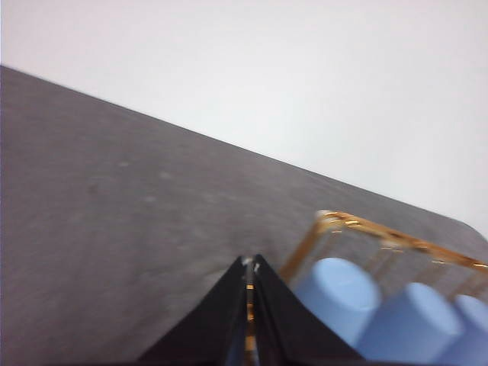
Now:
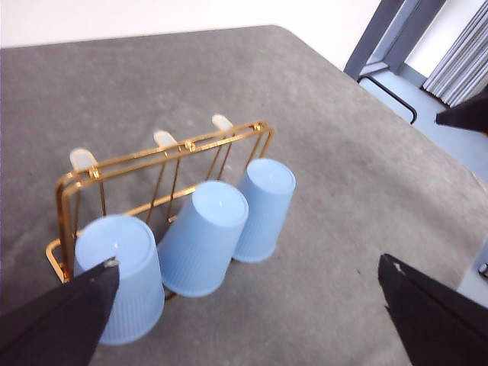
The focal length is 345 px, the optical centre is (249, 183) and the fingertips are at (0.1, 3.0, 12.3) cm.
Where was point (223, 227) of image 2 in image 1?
[436, 328]
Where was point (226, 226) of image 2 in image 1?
[440, 329]
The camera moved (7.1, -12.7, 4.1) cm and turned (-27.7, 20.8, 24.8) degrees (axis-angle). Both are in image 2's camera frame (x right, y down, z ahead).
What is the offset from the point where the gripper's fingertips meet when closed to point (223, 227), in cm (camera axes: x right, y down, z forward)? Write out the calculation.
Match in image 1: (436, 328)
Lens distortion: small
Corrected for the turn = (436, 328) rotated by (27.7, -20.8, -24.8) degrees = (296, 98)
Disparity in y = 98 - 227 = -129 px
Pixels from centre = 98 - 183 = -85 px
Depth = (focal length · move down - pixels from centre · move ahead) / disparity = (345 · (-12.7) - (-85) · 4.1) / (-129) = (-4381.5 - (-348.5)) / (-129) = -4033 / (-129) = 31.3 cm
Right of the camera = (x - centre x) · depth / focal length = (223 - 249) · 31.3 / 345 = -2.4 cm
Down from the camera = (y - centre y) · depth / focal length = (227 - 183) · 31.3 / 345 = 4.0 cm
From the fingertips = (right, down, depth) - fingertips = (-2.4, 4.0, 31.3) - (0.1, 3.0, 12.3) = (-2.5, 1.0, 19.0) cm
Would the fingertips close on that exact spot? no
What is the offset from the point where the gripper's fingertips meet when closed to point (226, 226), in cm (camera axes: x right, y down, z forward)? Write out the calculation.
Match in image 1: (440, 329)
Lens distortion: small
Corrected for the turn = (440, 329) rotated by (27.7, -20.8, -24.8) degrees = (299, 97)
Disparity in y = 97 - 226 = -129 px
Pixels from centre = 97 - 183 = -86 px
Depth = (focal length · move down - pixels from centre · move ahead) / disparity = (345 · (-12.7) - (-86) · 4.1) / (-129) = (-4381.5 - (-352.6)) / (-129) = -4028.9 / (-129) = 31.2 cm
Right of the camera = (x - centre x) · depth / focal length = (226 - 249) · 31.2 / 345 = -2.1 cm
Down from the camera = (y - centre y) · depth / focal length = (226 - 183) · 31.2 / 345 = 3.9 cm
From the fingertips = (right, down, depth) - fingertips = (-2.1, 3.9, 31.2) - (0.1, 3.0, 12.3) = (-2.2, 0.9, 18.9) cm
Would the fingertips close on that exact spot? no
